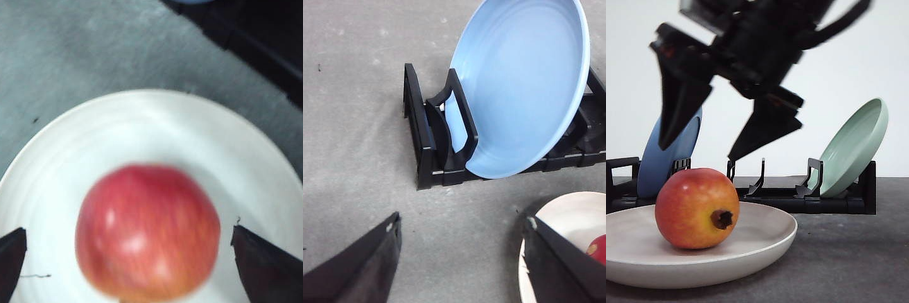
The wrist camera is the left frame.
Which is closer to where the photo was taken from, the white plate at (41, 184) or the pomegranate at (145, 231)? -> The pomegranate.
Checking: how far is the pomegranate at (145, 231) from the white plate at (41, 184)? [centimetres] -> 10.4 cm.
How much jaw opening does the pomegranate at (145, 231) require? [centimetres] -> 7.7 cm.
